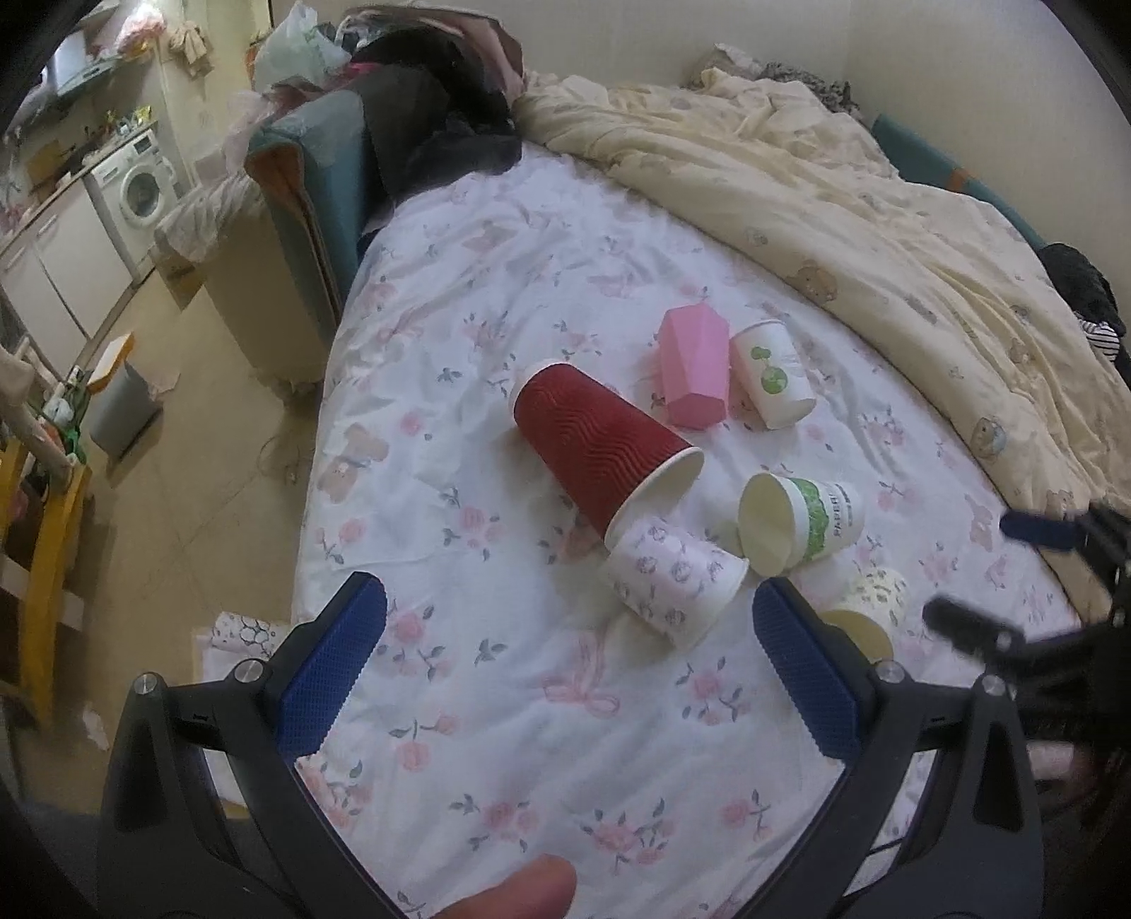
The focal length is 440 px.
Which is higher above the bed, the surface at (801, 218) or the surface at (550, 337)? surface at (801, 218)
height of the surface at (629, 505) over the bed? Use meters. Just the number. 0.064
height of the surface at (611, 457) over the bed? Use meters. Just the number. 0.066
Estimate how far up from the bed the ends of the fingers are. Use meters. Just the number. 0.151
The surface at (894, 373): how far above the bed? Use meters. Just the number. 0.025
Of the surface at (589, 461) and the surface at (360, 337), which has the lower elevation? surface at (360, 337)
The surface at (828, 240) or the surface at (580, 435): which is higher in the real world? surface at (828, 240)
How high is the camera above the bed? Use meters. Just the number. 0.280
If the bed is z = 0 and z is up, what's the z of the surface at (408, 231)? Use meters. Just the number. 0.016
